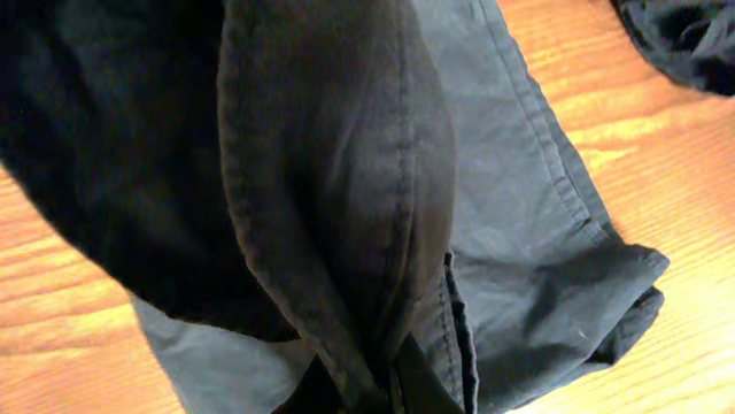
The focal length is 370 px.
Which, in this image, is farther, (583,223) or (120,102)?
(583,223)

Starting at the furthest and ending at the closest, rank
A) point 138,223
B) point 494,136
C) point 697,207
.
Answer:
point 697,207 > point 494,136 > point 138,223

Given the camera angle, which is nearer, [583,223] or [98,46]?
[98,46]

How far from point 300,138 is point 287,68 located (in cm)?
2.3

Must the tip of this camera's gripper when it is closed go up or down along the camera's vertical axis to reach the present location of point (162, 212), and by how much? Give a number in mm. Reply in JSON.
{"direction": "up", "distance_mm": 31}

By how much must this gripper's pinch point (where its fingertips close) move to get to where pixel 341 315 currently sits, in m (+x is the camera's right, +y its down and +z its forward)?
(-0.006, -0.008, -0.005)

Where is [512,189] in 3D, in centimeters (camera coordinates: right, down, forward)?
(9.3, -1.2, 24.6)

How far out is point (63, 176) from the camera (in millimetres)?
207

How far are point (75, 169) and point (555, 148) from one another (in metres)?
0.295

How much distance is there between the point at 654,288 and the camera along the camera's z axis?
9.57 inches

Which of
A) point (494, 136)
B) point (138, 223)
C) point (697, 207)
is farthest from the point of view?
point (697, 207)

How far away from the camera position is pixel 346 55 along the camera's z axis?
128 mm

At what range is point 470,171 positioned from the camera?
0.789ft

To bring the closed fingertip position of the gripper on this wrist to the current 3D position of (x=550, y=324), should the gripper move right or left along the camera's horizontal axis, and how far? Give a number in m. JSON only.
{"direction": "right", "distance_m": 0.112}

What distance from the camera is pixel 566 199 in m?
0.250

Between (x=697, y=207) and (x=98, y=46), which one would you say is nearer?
(x=98, y=46)

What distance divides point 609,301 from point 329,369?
8.93 inches

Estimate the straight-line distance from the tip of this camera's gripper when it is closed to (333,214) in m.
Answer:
0.039

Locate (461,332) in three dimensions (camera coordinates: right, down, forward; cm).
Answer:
(5.1, 7.1, 21.1)

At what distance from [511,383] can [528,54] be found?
219 mm

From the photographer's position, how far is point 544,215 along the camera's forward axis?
0.247 meters

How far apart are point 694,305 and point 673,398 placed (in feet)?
0.216

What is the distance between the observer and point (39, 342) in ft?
0.677

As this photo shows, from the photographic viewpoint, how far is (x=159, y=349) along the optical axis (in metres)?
0.212

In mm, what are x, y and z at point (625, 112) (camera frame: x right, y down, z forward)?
(185, -70, 270)

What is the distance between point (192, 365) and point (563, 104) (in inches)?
11.59

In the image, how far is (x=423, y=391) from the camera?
5.9cm
